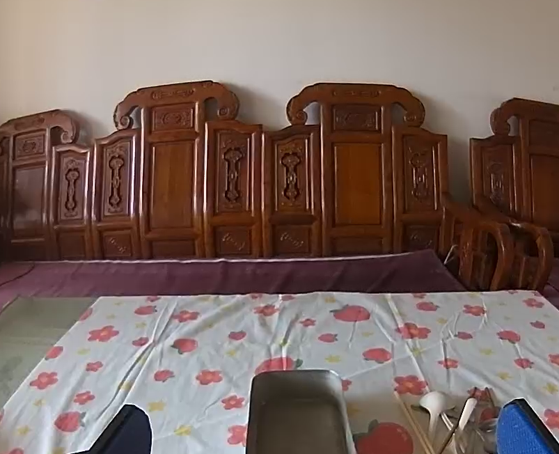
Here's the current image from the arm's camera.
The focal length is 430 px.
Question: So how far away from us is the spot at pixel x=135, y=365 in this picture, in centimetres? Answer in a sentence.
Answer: Relative to the camera, the spot at pixel x=135, y=365 sits at a depth of 68.4 cm.

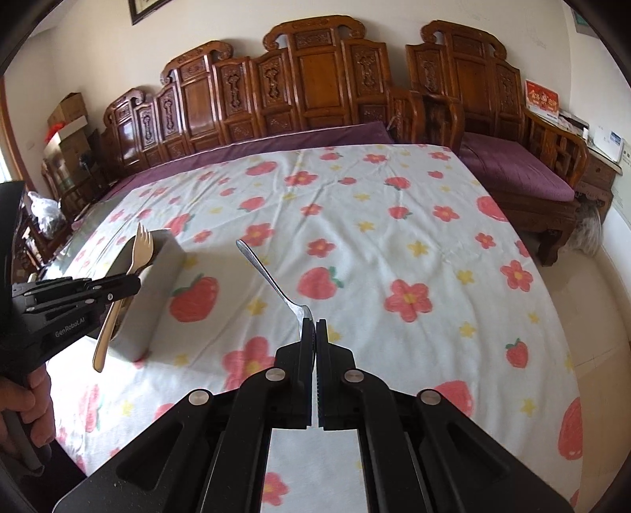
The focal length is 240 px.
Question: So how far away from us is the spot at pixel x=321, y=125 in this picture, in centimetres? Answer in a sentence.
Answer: Relative to the camera, the spot at pixel x=321, y=125 sits at a depth of 111.2 cm.

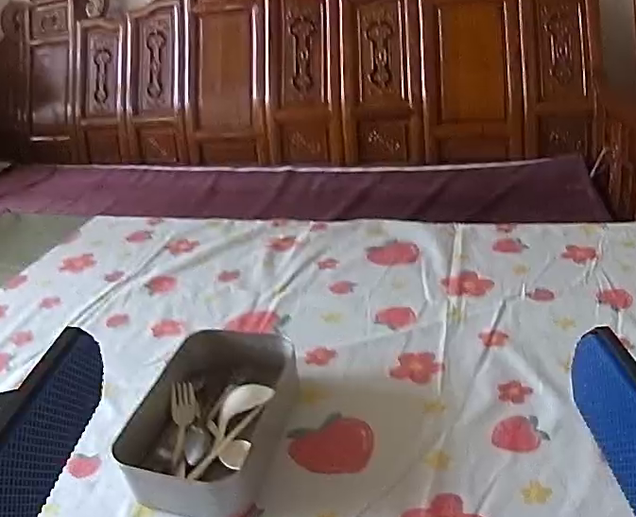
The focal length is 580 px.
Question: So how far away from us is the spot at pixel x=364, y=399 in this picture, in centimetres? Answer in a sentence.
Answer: Relative to the camera, the spot at pixel x=364, y=399 sits at a depth of 57.8 cm.

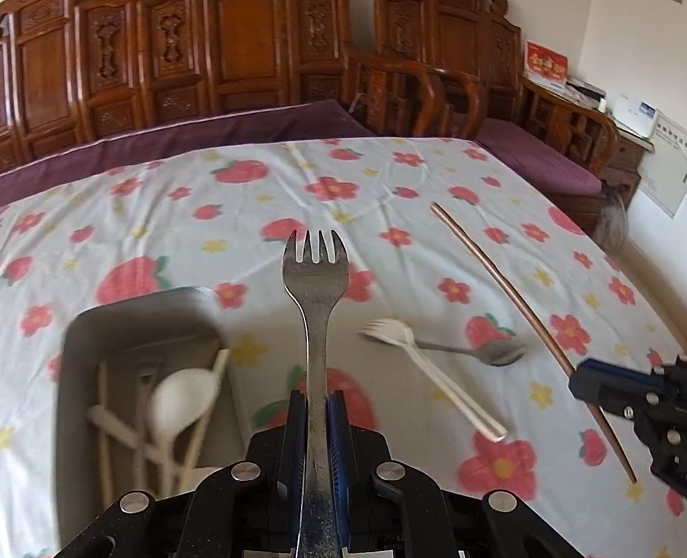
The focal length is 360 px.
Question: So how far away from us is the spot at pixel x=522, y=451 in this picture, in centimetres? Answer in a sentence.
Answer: Relative to the camera, the spot at pixel x=522, y=451 sits at a depth of 22.5 cm.

